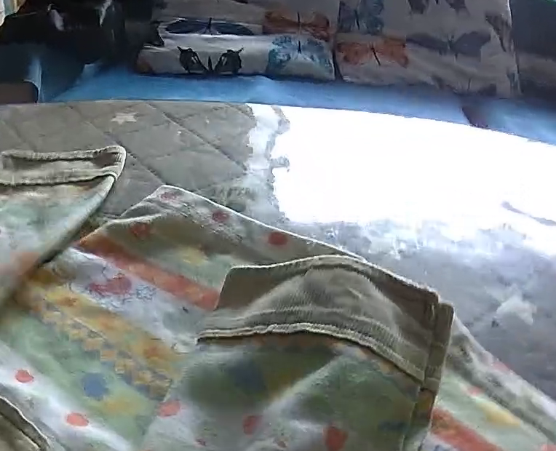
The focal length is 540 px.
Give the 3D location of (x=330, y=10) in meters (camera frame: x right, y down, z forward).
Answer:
(0.182, -0.690, 1.625)

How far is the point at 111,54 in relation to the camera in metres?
1.512

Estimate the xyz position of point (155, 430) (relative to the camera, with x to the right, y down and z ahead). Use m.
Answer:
(-0.043, 0.073, 0.179)

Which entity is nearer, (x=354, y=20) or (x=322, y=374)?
(x=322, y=374)

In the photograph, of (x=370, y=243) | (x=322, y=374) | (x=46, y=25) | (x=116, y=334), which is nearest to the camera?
(x=322, y=374)

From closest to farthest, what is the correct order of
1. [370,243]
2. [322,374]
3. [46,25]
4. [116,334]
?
[322,374]
[116,334]
[370,243]
[46,25]

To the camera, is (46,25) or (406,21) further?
(406,21)

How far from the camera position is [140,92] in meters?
1.448

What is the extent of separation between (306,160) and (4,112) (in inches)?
11.96

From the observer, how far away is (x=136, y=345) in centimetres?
22.0

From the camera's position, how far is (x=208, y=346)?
0.210 metres

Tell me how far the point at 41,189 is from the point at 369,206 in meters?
0.209

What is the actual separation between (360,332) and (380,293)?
0.023 metres

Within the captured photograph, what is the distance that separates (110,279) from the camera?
0.259m

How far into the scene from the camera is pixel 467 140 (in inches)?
16.60

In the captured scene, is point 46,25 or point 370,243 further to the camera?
point 46,25

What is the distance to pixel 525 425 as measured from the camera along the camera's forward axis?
0.190 metres

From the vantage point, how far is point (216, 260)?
271mm

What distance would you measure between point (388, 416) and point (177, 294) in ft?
0.397

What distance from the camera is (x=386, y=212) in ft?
1.044

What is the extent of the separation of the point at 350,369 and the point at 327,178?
0.194m

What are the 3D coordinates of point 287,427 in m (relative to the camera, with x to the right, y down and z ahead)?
(0.004, 0.063, 0.161)

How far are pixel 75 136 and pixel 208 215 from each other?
0.578ft
